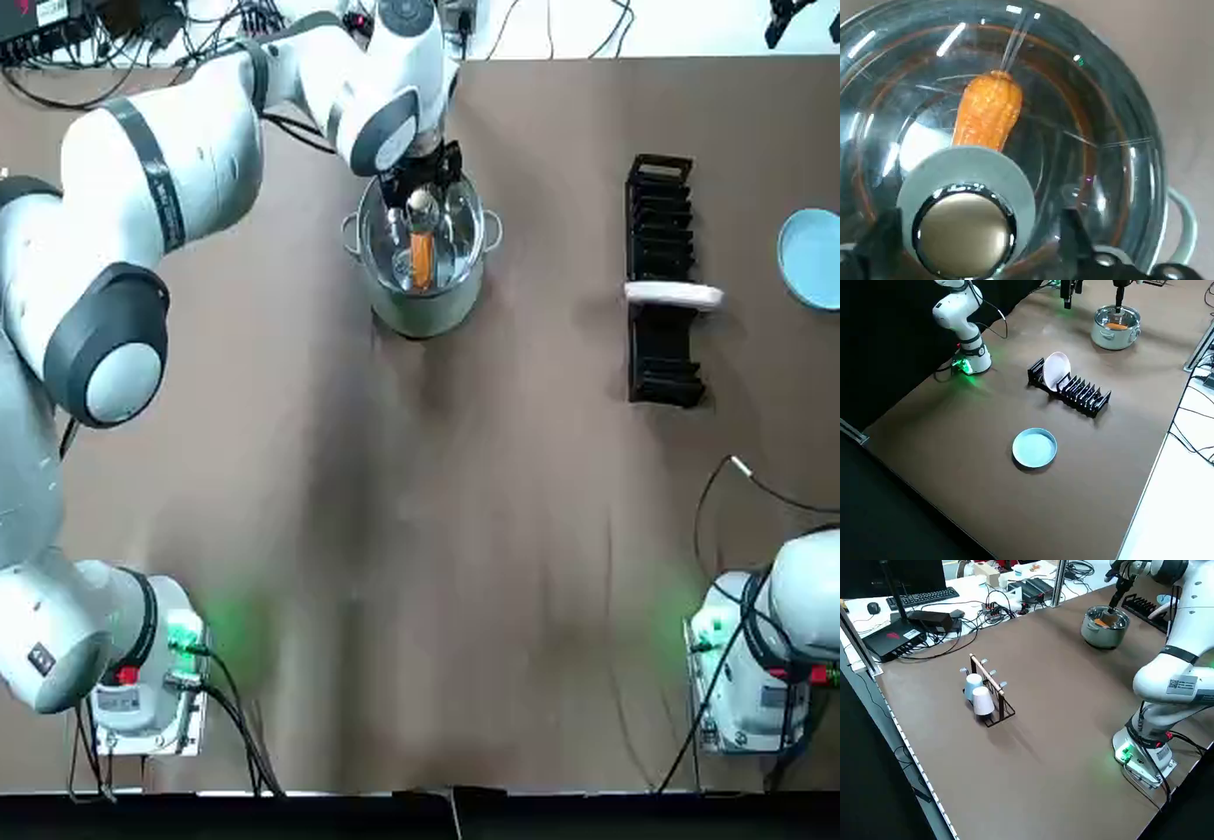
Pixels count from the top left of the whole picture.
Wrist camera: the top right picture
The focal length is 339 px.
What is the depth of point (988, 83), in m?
0.240
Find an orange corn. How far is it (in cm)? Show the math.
Position in the image: (986, 111)
Edge pixels: (959, 103), (1019, 115)
Size in pixels = √((1019 - 959)² + (115 - 103)²) = 61 px
Real size ≈ 4.4 cm
Depth = focal length · real size / size in pixels = 339 · 4.4 / 61 = 24.5 cm
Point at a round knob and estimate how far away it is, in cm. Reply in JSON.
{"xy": [963, 233], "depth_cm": 13.9}
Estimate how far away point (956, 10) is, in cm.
20.4
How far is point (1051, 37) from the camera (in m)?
0.211
